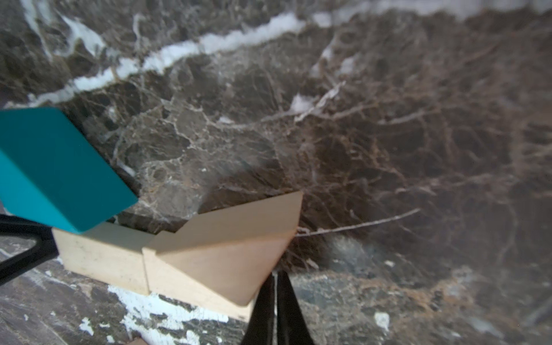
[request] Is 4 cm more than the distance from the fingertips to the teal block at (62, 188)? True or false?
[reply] false
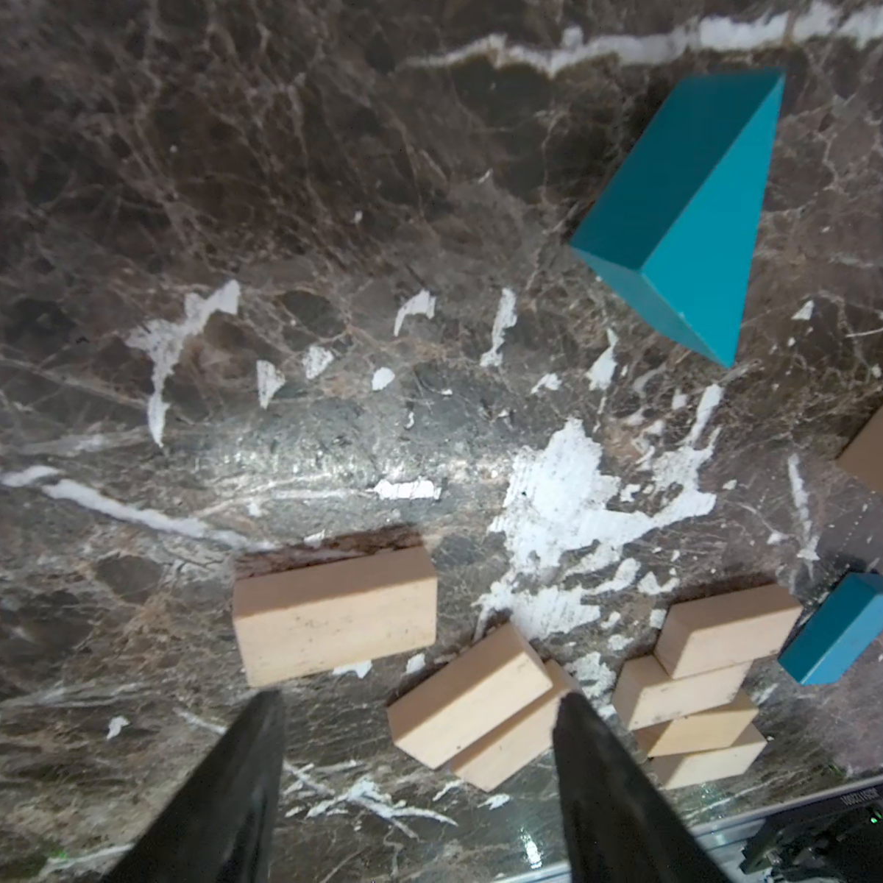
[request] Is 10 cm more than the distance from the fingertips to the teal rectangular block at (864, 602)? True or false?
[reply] false
